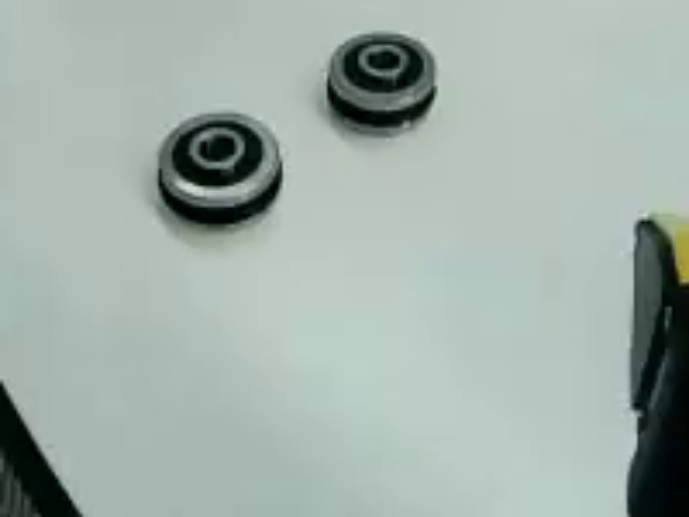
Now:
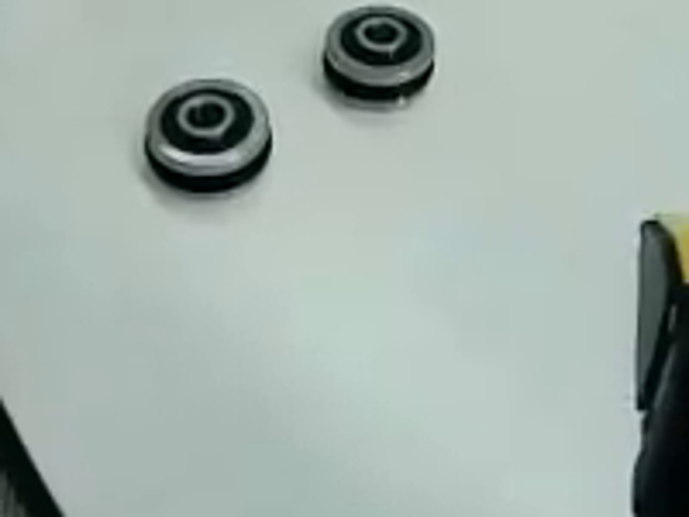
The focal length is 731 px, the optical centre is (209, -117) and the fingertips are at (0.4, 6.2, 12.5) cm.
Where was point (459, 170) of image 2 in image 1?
[460, 192]
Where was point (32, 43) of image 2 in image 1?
[38, 82]
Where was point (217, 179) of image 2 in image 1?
[230, 211]
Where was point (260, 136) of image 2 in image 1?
[270, 167]
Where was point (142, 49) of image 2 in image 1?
[147, 82]
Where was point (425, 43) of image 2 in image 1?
[426, 68]
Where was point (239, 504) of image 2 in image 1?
out of view
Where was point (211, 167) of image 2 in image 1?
[224, 199]
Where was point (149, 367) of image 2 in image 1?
[172, 394]
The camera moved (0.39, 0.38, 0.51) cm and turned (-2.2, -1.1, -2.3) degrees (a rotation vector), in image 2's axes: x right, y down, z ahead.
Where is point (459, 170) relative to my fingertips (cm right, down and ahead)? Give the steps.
Match in image 1: (460, 192)
Lens distortion: too large to triangulate
Estimated depth: about 22.7 cm
Right of the camera: about 8.6 cm
Down from the camera: about 9.9 cm
From the fingertips = (right, down, depth) - fingertips = (8.6, 9.9, 22.7) - (0.4, 6.2, 12.5) = (8.2, 3.7, 10.2) cm
If I closed now, would that point be between the fingertips? no
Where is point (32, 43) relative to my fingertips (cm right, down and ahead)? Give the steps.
Match in image 1: (38, 82)
Lens distortion: too large to triangulate
Estimated depth: about 30.4 cm
Right of the camera: about -7.6 cm
Down from the camera: about 6.9 cm
From the fingertips = (right, down, depth) - fingertips = (-7.6, 6.9, 30.4) - (0.4, 6.2, 12.5) = (-8.0, 0.7, 17.9) cm
If I closed now, would that point be between the fingertips? no
